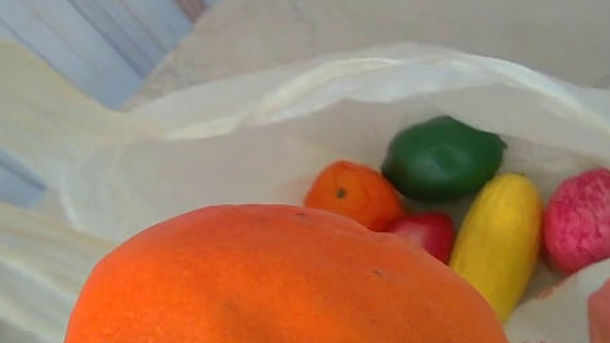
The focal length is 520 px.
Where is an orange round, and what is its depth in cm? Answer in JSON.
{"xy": [349, 189], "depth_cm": 37.7}
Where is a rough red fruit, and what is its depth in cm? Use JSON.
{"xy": [598, 219], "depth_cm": 30.6}
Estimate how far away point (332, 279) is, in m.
0.07
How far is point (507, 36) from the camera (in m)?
0.46
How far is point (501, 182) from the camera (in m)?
0.36
